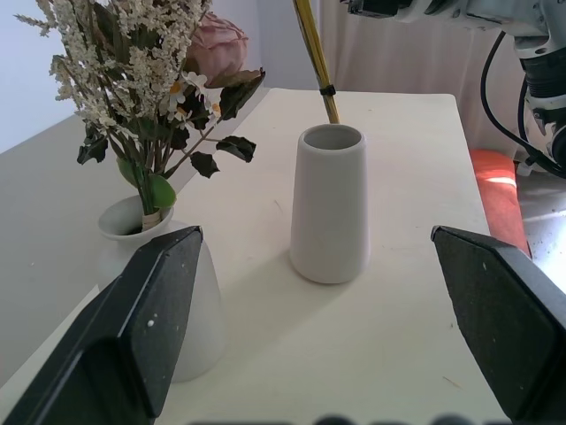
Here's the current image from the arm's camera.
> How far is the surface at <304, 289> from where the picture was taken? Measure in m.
0.336 meters
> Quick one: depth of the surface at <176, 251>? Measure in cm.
8.1 centimeters
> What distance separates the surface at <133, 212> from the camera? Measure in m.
0.231 meters
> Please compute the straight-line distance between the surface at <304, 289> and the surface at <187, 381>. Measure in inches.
5.1 inches
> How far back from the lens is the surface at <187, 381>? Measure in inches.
10.7 inches
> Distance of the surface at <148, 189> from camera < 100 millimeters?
no
